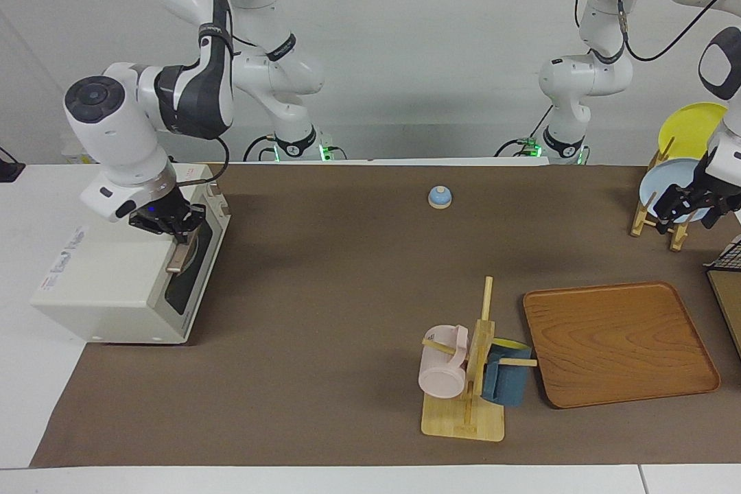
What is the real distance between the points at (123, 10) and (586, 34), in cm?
150.9
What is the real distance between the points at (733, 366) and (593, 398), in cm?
32.9
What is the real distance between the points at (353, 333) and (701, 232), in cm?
93.9
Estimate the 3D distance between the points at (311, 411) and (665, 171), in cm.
99.5
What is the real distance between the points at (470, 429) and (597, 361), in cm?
31.2
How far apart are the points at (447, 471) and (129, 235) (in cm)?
75.7
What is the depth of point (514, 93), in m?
1.778
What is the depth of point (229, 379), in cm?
87.1
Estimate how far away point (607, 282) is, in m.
1.015
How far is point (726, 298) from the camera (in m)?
0.986
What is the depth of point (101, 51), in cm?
155.4
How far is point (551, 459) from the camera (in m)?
0.788
